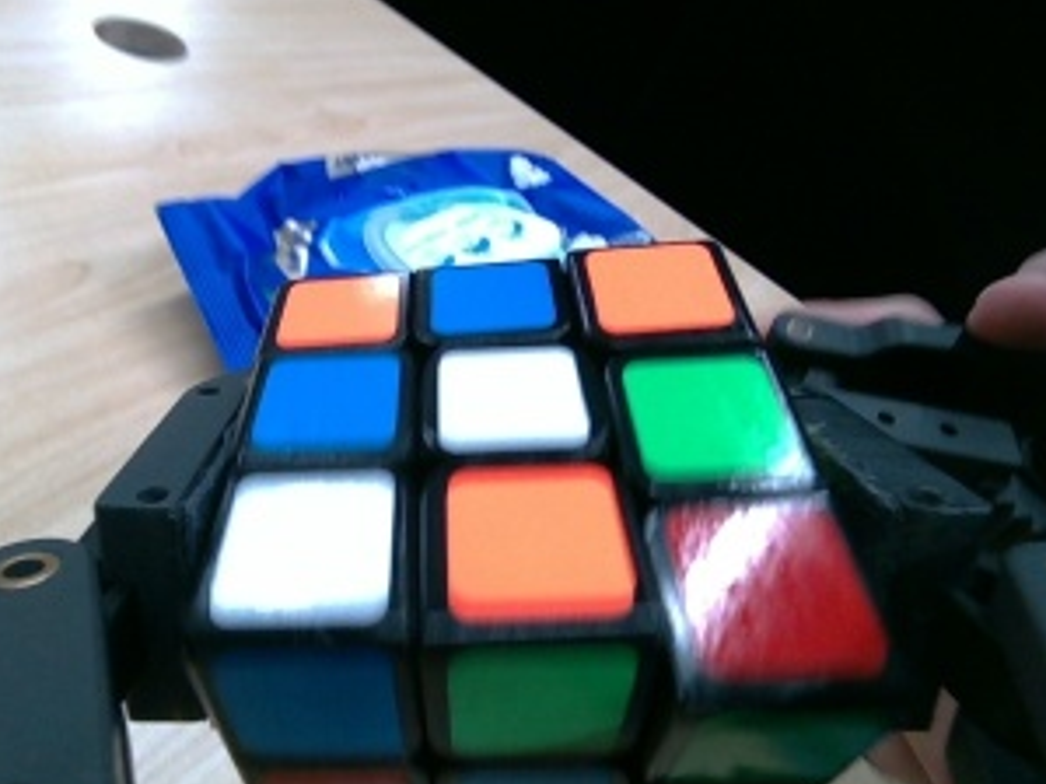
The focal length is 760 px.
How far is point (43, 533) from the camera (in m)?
0.200
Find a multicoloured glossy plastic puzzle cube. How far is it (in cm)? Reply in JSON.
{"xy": [536, 628], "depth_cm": 6.2}
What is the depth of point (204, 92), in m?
0.399
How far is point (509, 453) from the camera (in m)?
0.075
